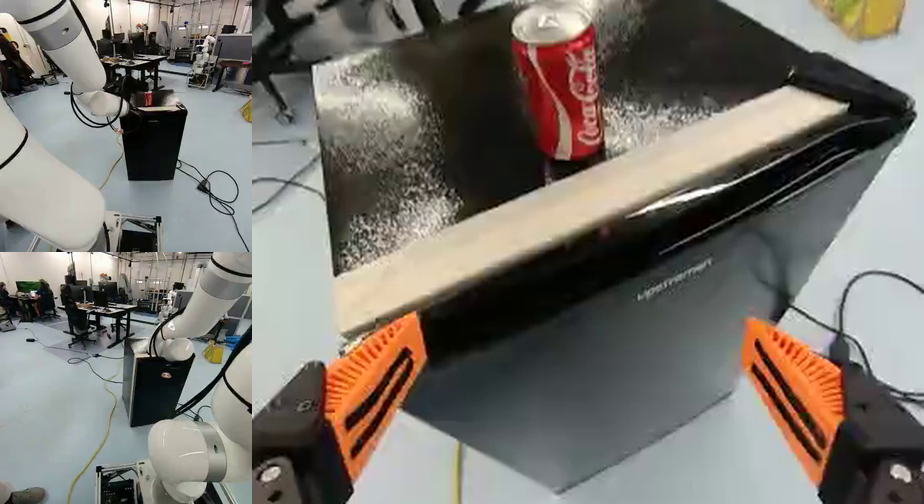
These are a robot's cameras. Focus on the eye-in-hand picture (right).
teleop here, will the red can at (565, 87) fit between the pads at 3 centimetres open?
no
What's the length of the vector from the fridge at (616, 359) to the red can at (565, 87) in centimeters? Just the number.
26.7
